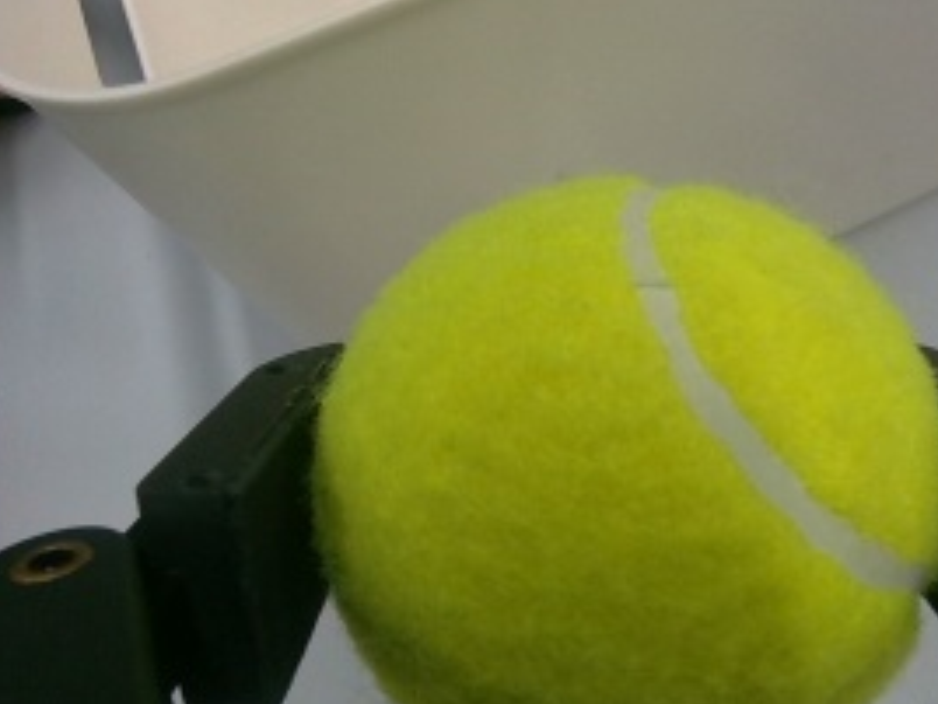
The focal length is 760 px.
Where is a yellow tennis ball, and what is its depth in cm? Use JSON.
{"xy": [635, 457], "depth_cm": 6.5}
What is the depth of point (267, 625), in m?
0.073
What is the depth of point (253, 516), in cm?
7.0
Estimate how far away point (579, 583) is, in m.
0.065
